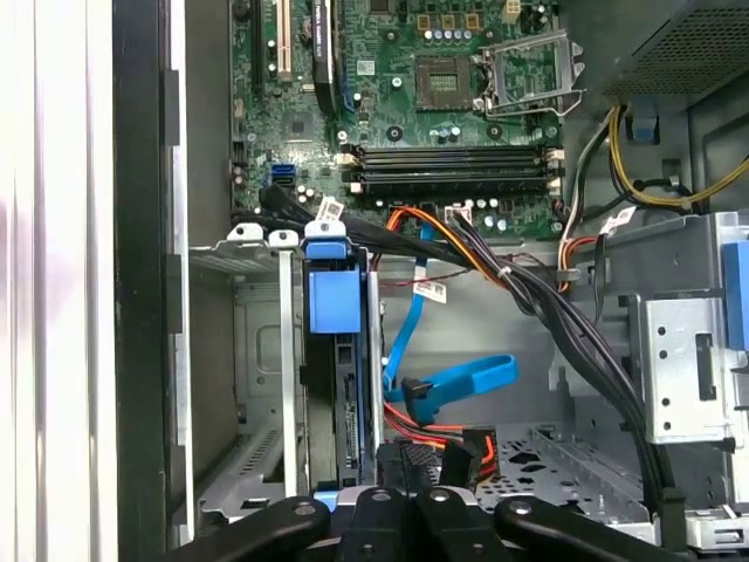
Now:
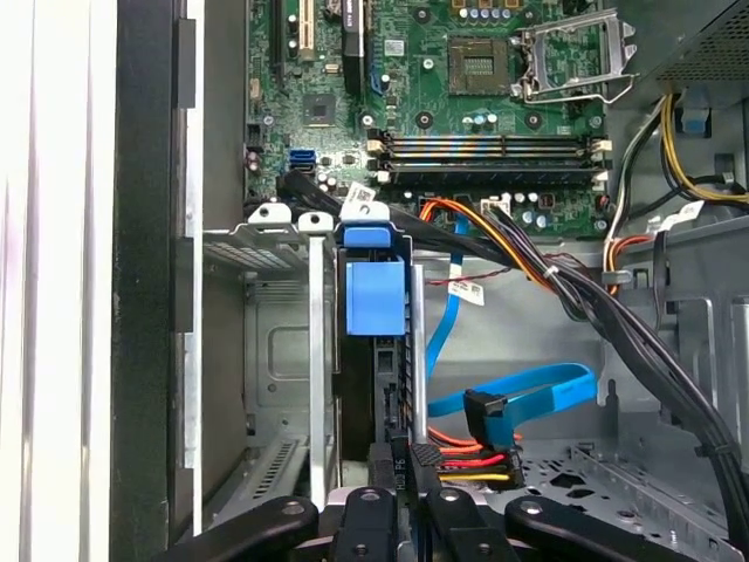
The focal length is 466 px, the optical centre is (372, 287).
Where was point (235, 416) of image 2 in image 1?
[226, 405]
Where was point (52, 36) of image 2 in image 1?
[52, 62]
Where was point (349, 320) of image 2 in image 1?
[312, 321]
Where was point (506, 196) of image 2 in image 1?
[468, 202]
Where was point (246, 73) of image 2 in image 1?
[230, 94]
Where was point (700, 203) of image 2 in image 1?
[633, 208]
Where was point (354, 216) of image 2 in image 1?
[315, 232]
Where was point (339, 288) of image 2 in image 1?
[305, 294]
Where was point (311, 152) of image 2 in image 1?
[291, 166]
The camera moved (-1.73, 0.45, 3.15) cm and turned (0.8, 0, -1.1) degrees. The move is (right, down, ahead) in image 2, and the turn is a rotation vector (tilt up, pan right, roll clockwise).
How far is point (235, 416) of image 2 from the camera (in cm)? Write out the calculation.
Match in image 1: (226, 405)
Lens distortion: small
With the camera's turn undone = (226, 405) rotated by (-0.8, 0, 1.1) degrees = (223, 409)
Disparity in x = 223 - 235 = -12 px
Pixels from centre = 223 - 372 = -149 px
Depth = (focal length × move right - pixels from centre × move ahead) / disparity = (466 × (-1.73) - (-149) × 3.15) / (-12) = (-806.18 - (-469.35)) / (-12) = -336.83 / (-12) = 28.1 cm
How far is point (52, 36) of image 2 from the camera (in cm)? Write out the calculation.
Match in image 1: (52, 62)
Lens distortion: small
With the camera's turn undone = (52, 62) rotated by (-0.8, 0, 1.1) degrees = (58, 64)
Disparity in y = 64 - 36 = 28 px
Pixels from centre = 64 - 287 = -223 px
Depth = (focal length × move down - pixels from centre × move ahead) / disparity = (466 × 0.45 - (-223) × 3.15) / 28 = (209.7 - (-702.45)) / 28 = 912.15 / 28 = 32.6 cm
